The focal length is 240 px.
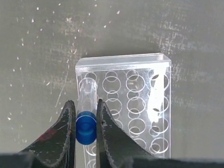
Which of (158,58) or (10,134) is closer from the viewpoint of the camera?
(158,58)

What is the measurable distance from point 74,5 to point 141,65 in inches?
3.19

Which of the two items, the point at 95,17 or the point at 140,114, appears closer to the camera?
the point at 95,17

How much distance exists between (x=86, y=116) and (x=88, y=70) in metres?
0.105

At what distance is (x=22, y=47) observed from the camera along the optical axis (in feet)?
0.718

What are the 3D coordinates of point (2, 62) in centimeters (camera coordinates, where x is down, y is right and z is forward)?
(-2.0, -10.5, 22.3)

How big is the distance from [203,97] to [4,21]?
0.199 metres

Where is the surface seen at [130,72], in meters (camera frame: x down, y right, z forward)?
(-0.011, 0.018, 0.230)

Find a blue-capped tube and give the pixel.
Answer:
[85, 89]

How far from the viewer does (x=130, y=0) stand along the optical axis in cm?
20.7

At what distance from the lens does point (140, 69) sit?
0.749 feet

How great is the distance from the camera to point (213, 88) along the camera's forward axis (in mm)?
232

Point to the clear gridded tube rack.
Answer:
(140, 102)

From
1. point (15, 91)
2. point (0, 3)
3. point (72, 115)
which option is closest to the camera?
point (72, 115)

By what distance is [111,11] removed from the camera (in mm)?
210

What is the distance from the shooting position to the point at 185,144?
0.818ft

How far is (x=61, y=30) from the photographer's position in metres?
0.214

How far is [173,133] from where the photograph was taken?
0.806 ft
